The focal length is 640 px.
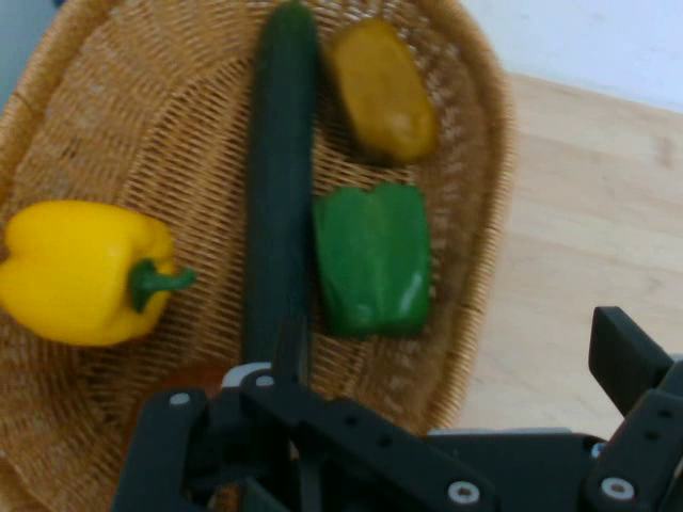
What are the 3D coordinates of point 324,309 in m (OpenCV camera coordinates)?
(-0.009, 0.029, 0.345)

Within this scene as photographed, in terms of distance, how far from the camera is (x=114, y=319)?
1.079 ft

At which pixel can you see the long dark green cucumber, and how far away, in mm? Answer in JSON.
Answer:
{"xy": [280, 182], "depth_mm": 365}

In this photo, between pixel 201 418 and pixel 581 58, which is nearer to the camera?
pixel 201 418

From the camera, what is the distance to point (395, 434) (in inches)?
4.32

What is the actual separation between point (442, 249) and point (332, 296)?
8.3 centimetres

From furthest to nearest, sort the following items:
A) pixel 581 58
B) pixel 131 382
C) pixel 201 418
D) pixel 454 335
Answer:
pixel 581 58
pixel 131 382
pixel 454 335
pixel 201 418

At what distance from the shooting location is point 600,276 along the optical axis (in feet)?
1.352

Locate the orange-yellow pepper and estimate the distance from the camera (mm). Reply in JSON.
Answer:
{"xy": [382, 92], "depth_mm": 382}

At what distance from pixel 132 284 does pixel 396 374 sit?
152mm

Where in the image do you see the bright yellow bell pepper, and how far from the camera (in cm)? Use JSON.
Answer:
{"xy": [80, 271], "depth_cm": 31.9}

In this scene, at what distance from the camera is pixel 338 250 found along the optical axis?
33.5 centimetres

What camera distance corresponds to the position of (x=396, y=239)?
0.339 meters

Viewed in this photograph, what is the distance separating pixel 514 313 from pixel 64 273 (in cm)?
25.7

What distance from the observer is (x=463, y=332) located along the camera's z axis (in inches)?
12.73

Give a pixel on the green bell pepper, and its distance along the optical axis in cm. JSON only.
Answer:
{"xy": [374, 262], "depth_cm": 33.4}

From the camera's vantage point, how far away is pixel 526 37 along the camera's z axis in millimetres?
482

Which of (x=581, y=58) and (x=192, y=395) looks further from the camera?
(x=581, y=58)

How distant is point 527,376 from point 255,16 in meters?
0.290

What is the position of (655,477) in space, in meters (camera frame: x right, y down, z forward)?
(0.046, 0.033, 0.096)

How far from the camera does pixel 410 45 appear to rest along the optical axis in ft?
1.389
